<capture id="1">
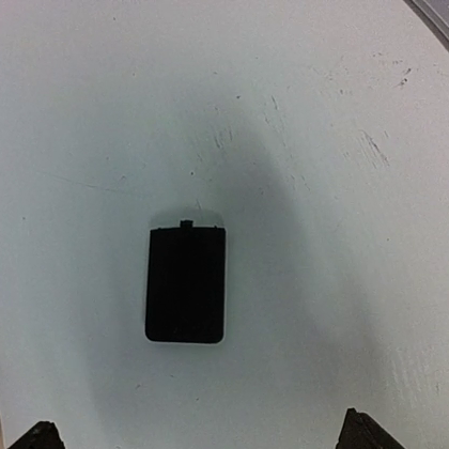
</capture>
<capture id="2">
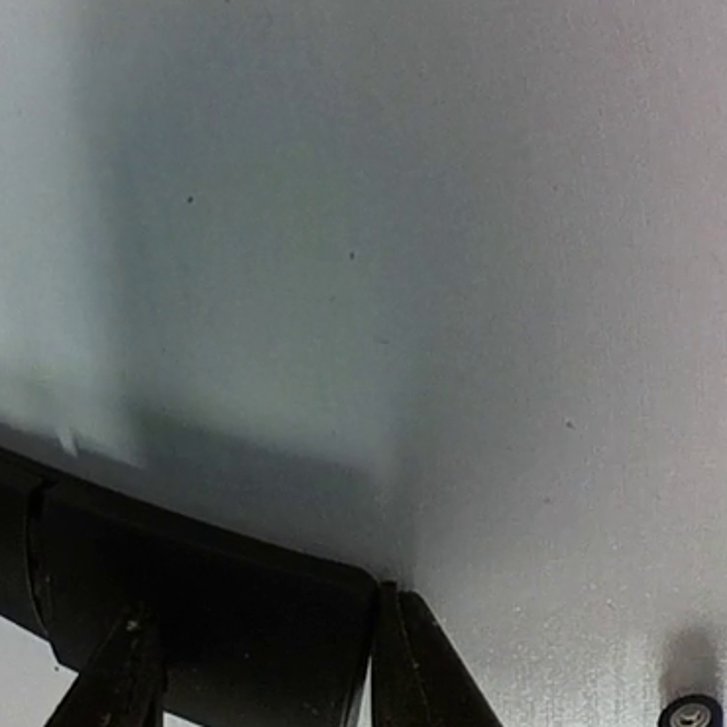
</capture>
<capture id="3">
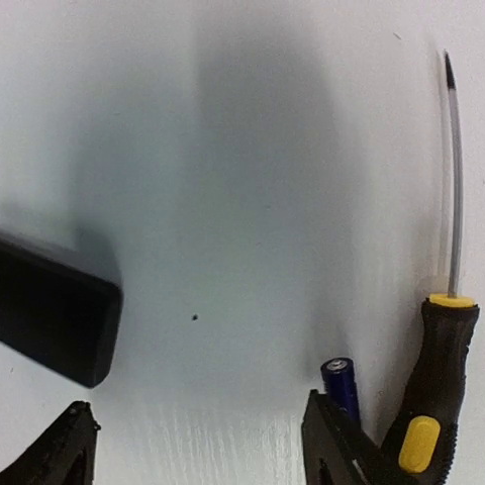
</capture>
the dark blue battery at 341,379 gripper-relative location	Right 4.2 centimeters, up 1.2 centimeters, forward 0.3 centimeters
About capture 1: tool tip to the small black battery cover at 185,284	9.3 centimeters
